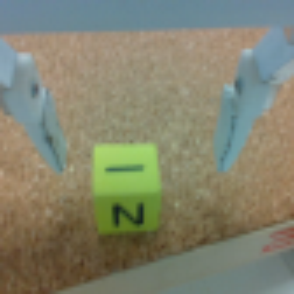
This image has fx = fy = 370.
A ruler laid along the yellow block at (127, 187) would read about 1.9 inches.
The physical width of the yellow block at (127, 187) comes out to 1.2 inches.
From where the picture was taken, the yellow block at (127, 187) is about 7.3 inches away.
